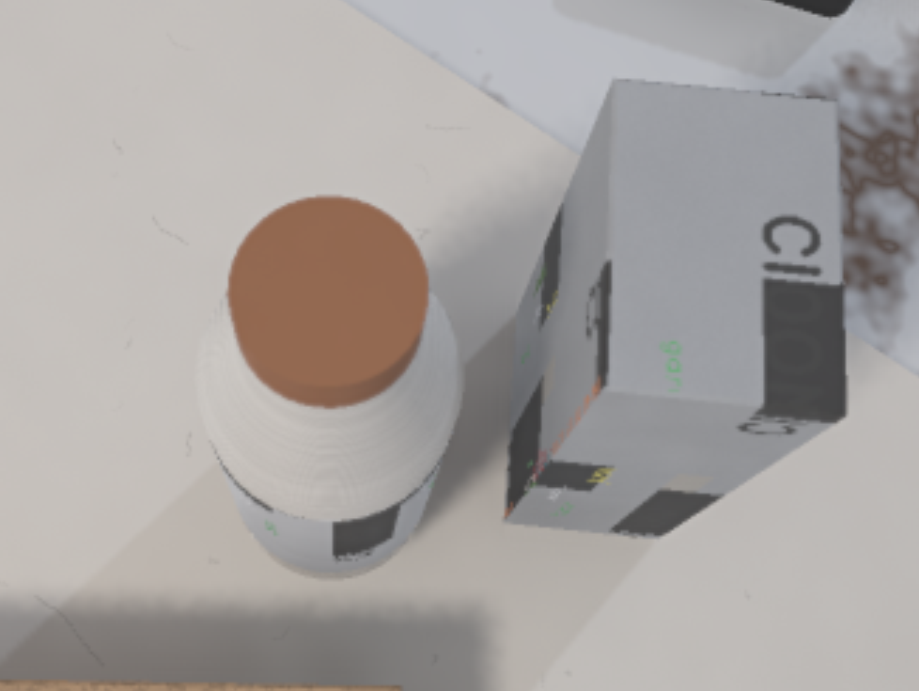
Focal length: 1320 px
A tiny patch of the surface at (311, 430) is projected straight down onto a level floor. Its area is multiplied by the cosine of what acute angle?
Approximately 69 deg
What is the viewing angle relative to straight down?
Approximately 17 deg
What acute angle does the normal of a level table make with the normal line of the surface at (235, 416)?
Approximately 69 deg
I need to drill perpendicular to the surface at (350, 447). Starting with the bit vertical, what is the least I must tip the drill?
Approximately 69 deg
